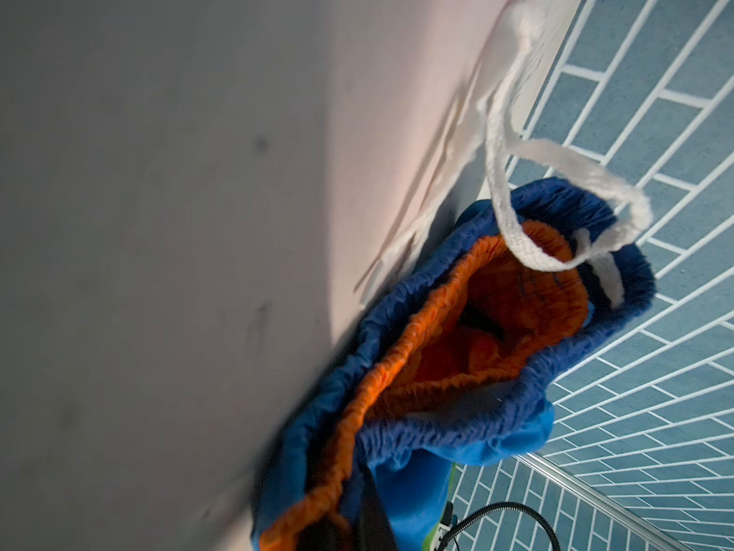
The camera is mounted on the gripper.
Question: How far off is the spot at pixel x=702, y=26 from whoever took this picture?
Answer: 26.8 cm

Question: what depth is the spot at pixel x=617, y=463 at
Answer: 69.9 cm

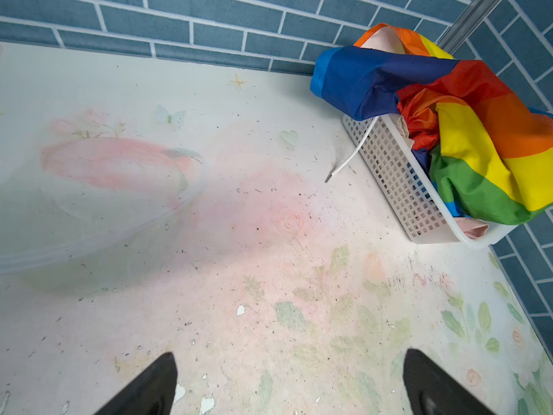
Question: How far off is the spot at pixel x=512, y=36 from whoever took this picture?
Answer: 47.7 cm

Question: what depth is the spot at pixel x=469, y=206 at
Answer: 31.2 cm

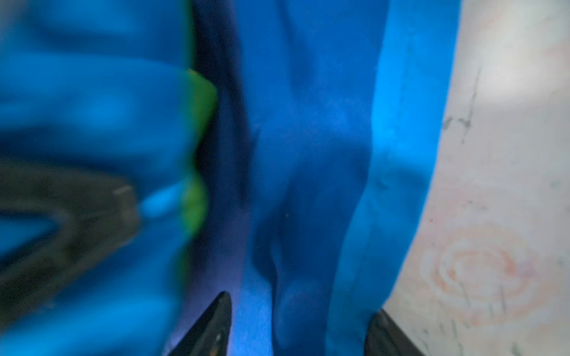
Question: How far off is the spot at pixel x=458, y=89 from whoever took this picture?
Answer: 8.0 cm

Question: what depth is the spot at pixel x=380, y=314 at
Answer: 7.6 cm

